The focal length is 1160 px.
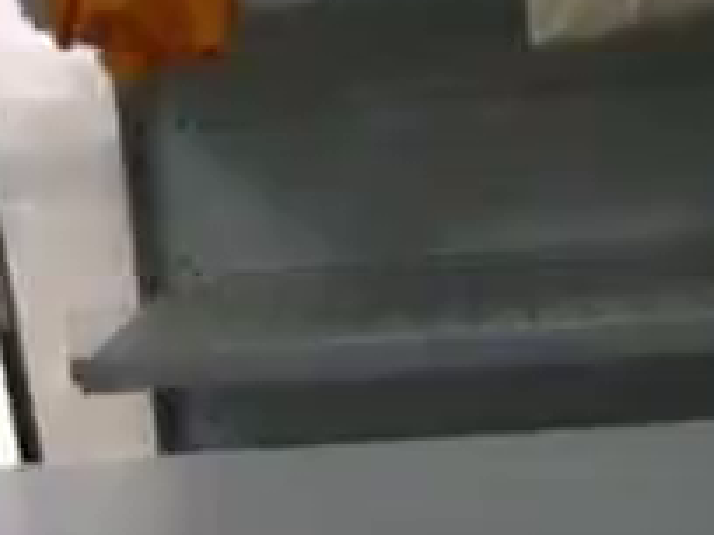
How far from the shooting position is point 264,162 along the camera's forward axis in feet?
5.000

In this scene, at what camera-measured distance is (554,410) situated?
148.4 cm

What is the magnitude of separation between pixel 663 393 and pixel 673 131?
1.066ft

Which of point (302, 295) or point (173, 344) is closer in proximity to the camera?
point (173, 344)

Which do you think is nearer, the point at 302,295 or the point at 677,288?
the point at 677,288

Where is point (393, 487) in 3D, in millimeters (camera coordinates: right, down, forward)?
(18, 106, 547)

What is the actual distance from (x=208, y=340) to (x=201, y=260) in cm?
33.1

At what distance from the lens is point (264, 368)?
46.55 inches

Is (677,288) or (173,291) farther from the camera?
(173,291)

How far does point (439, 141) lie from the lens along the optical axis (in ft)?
4.892

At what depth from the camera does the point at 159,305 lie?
1.434m

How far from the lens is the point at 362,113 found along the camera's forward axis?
1498 millimetres

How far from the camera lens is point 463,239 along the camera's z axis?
1.508 metres

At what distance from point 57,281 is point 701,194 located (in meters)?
0.963

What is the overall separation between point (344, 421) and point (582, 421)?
31.0 centimetres

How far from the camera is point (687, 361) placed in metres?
1.444

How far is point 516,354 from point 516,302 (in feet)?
0.374

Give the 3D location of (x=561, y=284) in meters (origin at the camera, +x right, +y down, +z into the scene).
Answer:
(0.229, 0.022, 1.302)

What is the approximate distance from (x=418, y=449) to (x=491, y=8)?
37.27 inches

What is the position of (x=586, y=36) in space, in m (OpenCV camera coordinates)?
(0.212, -0.208, 1.102)

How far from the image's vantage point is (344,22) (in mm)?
1481
